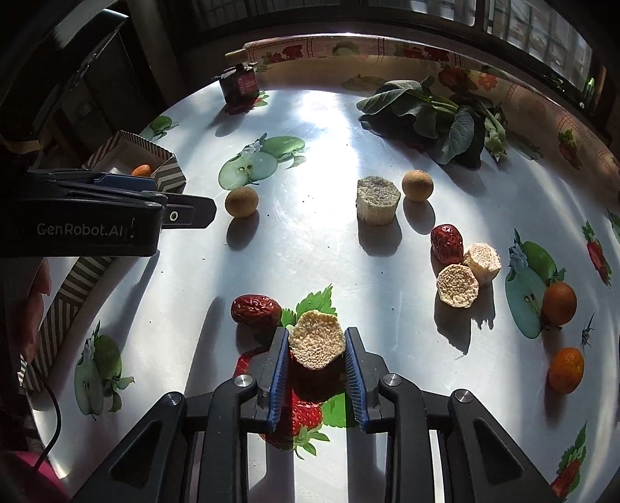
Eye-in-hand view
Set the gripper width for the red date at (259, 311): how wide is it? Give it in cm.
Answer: Somewhere near 1.8 centimetres.
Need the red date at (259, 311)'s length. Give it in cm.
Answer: 2.8 centimetres or so.
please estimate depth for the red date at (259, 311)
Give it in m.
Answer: The depth is 0.124 metres.
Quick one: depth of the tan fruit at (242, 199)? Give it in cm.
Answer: Looks like 15.8 centimetres.
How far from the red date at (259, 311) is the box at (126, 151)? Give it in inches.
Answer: roughly 14.5 inches
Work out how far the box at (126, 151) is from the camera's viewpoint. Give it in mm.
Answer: Maybe 254 millimetres.
